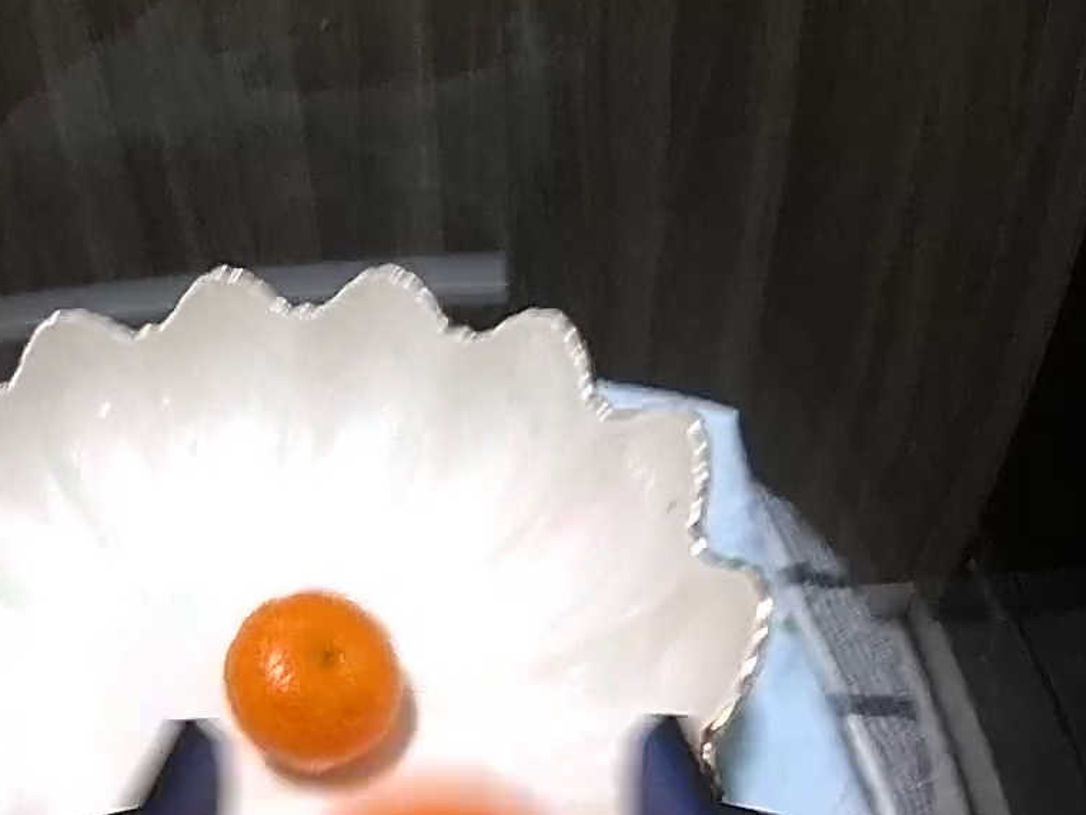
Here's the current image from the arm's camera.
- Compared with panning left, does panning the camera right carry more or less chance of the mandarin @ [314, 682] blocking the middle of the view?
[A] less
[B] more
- A
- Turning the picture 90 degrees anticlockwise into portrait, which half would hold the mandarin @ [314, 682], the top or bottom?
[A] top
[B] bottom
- B
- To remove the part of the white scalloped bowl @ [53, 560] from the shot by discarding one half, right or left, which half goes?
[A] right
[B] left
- B
